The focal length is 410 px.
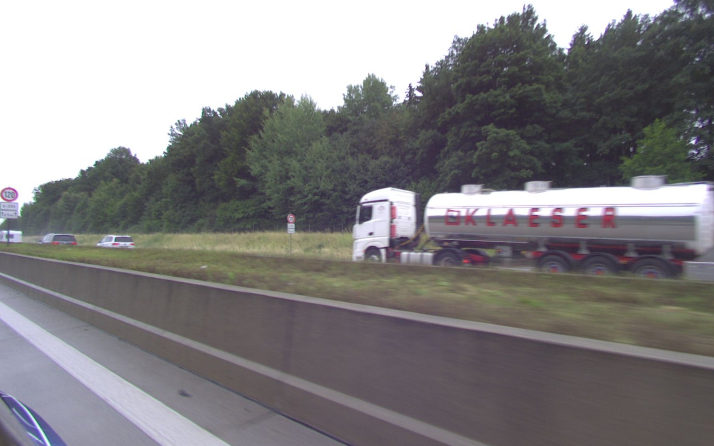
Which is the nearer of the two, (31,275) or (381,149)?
(31,275)

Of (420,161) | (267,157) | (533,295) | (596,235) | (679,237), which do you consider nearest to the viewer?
(533,295)

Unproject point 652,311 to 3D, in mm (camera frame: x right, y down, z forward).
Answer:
(2115, 613, 2884)

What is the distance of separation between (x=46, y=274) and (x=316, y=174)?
152 feet

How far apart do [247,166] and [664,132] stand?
181 ft

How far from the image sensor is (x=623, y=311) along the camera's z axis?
9.65 ft

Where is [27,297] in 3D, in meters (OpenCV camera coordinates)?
(-7.72, 1.70, 9.66)

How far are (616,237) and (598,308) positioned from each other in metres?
11.3

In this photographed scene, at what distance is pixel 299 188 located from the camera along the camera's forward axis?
2212 inches

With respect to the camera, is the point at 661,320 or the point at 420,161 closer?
the point at 661,320

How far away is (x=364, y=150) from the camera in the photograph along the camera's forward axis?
199 ft

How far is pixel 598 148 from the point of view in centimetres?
4625

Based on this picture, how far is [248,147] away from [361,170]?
27.0 meters

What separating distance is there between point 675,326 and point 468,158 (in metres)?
41.8

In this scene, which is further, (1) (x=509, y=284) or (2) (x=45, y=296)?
(2) (x=45, y=296)

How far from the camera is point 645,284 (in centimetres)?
397

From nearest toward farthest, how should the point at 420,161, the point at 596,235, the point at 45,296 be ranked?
the point at 45,296
the point at 596,235
the point at 420,161

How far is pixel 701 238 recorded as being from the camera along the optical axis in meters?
11.0

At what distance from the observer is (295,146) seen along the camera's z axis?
6003 centimetres

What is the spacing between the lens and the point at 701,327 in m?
2.38

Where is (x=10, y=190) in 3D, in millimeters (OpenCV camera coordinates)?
(-18183, -1651, 21648)

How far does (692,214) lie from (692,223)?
0.23 metres

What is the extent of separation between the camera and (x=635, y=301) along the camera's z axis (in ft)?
10.8
